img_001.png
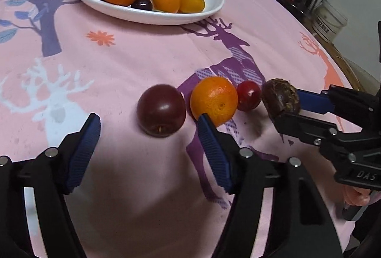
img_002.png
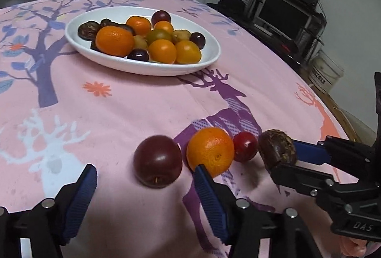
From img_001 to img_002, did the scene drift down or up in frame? down
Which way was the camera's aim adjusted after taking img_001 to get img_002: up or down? up
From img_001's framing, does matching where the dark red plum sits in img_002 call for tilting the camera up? yes
